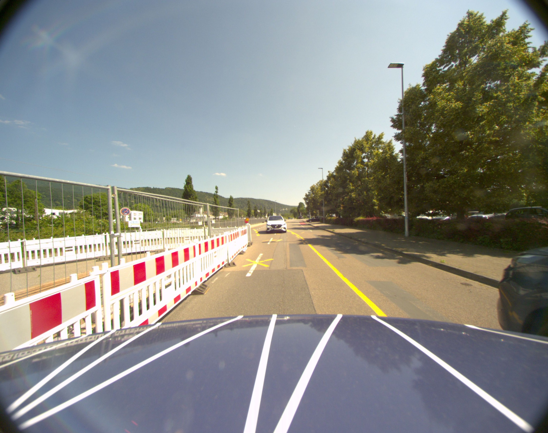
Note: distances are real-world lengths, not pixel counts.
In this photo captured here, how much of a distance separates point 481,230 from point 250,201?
43235 millimetres

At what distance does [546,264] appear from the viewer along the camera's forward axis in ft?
17.7

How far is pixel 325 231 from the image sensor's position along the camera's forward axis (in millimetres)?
20159

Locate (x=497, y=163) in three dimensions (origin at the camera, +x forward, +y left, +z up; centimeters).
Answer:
(789, -912, 224)

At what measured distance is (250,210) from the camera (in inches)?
1876

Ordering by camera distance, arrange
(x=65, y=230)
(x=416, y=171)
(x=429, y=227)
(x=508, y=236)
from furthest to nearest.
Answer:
1. (x=65, y=230)
2. (x=416, y=171)
3. (x=429, y=227)
4. (x=508, y=236)

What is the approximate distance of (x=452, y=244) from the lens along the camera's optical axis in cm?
873

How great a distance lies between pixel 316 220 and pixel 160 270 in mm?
42682

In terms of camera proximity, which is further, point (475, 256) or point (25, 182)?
point (25, 182)

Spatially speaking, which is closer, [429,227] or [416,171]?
[429,227]

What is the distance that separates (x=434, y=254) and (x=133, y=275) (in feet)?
30.2

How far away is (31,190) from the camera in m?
64.1

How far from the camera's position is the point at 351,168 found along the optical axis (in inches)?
910

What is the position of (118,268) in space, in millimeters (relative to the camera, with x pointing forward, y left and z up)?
(7090, 5787, -1828)

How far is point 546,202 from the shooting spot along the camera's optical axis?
7.45 meters

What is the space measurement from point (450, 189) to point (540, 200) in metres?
3.16

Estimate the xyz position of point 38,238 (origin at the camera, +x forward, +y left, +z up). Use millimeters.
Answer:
(11013, 13522, -1136)

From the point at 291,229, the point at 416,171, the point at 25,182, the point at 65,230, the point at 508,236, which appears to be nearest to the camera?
the point at 508,236

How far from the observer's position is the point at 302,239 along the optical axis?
1361 centimetres

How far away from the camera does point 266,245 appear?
36.7 feet

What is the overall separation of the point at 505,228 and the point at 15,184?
10660 cm

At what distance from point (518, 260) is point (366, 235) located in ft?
26.9

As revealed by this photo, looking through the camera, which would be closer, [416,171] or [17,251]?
[17,251]
